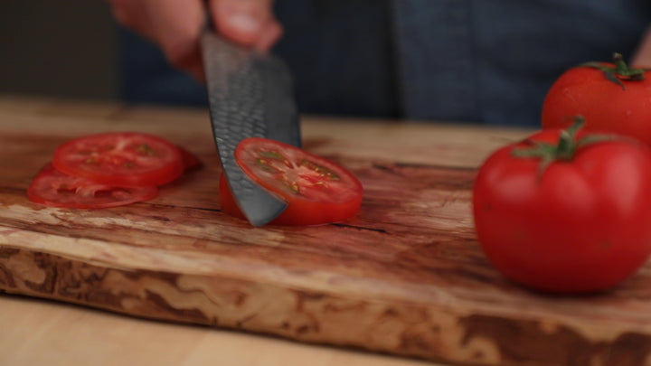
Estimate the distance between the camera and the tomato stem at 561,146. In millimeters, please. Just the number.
439

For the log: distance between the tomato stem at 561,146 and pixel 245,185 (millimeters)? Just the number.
160

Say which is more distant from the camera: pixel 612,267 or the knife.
knife

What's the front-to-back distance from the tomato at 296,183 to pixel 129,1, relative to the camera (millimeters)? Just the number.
198

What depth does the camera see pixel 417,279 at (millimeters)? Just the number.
472

